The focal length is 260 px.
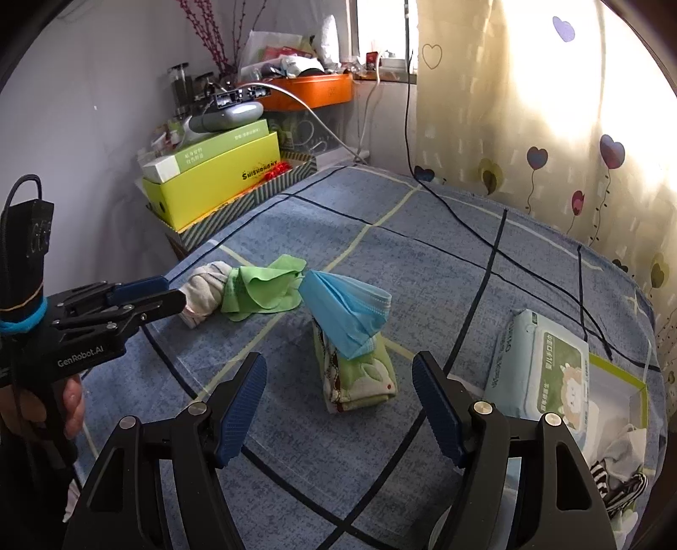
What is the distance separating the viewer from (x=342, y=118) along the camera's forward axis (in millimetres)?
597

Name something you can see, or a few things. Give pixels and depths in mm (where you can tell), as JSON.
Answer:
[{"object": "black cable", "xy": [466, 227]}, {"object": "green-rimmed box", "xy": [626, 381]}, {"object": "mask", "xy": [347, 309], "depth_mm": 190}, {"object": "wet wipes pack", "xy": [542, 372], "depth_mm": 138}, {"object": "folded towel", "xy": [360, 381], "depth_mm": 185}]

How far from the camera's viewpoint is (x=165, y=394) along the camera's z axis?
8.01 inches

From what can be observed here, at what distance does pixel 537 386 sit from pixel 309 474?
0.180 metres

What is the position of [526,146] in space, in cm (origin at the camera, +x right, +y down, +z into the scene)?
(33.1, -24.8, 31.6)

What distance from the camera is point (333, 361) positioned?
0.197 metres

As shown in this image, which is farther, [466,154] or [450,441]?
[466,154]

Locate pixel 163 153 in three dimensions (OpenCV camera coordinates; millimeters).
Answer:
(-492, -379, 541)

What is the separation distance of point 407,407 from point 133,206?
1.132 m

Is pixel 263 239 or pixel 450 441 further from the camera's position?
pixel 263 239

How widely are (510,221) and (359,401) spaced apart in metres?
0.394

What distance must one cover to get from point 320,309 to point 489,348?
174 millimetres

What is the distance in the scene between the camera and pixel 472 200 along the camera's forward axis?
40.9 cm

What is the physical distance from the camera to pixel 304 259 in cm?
32.4

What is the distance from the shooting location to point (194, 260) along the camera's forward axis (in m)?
0.329

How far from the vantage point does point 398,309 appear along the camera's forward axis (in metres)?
0.267

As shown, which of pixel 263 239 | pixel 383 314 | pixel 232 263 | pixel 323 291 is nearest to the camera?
pixel 383 314

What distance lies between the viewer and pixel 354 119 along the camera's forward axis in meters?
0.584
